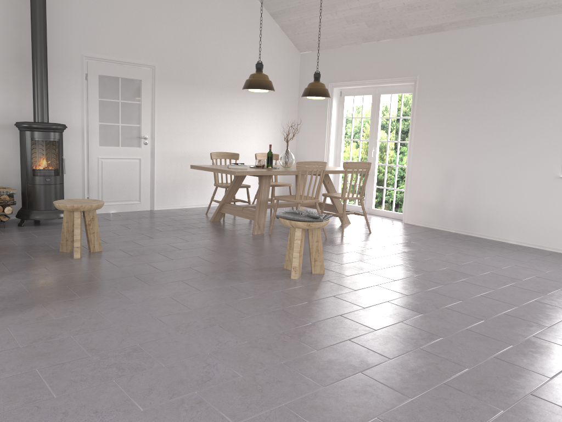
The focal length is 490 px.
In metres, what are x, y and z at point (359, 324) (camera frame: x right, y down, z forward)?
(0.50, 0.71, 3.06)

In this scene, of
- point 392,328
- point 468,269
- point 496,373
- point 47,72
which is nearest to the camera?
point 496,373

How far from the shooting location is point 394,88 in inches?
289

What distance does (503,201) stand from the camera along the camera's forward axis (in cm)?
599

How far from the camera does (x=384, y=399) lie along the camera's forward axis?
2176 millimetres

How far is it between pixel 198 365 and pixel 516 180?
486cm

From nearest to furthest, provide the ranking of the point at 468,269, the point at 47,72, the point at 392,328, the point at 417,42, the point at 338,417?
the point at 338,417
the point at 392,328
the point at 468,269
the point at 47,72
the point at 417,42

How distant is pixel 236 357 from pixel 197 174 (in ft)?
17.6

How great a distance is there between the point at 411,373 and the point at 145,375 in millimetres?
1302

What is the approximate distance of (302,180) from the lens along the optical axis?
282 inches

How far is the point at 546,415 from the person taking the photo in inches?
83.0

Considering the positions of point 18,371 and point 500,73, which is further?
point 500,73

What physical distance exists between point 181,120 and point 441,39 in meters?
3.83

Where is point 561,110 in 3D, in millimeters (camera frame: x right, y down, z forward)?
(3132, -1117, 5430)

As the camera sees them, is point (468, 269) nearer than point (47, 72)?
Yes

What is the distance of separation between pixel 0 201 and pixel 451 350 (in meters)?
4.88

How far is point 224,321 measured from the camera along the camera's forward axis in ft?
9.87

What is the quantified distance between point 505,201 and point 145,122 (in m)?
4.92

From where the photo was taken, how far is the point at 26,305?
3111mm

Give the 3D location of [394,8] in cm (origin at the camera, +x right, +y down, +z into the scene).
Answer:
(152, -272, 654)

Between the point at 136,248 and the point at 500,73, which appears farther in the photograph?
the point at 500,73

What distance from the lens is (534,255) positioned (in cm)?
533

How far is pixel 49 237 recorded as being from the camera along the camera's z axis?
5074 mm
